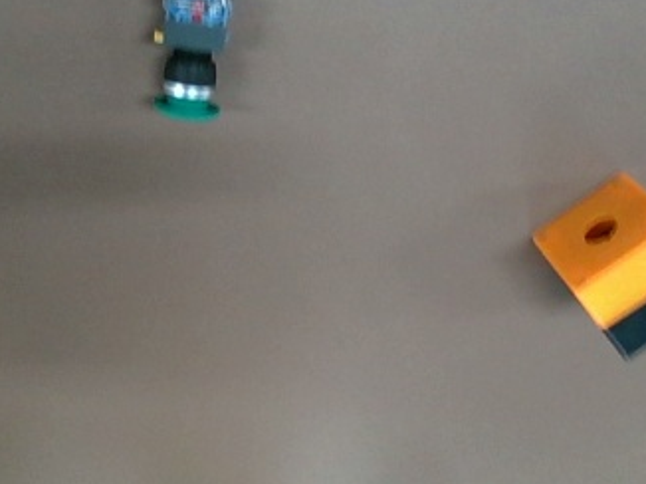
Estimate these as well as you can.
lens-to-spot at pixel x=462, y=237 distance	50.7 centimetres
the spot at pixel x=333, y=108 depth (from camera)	45.9 centimetres
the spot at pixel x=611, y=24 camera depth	45.2 centimetres
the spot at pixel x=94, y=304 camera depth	50.2 centimetres
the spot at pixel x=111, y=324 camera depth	51.0 centimetres
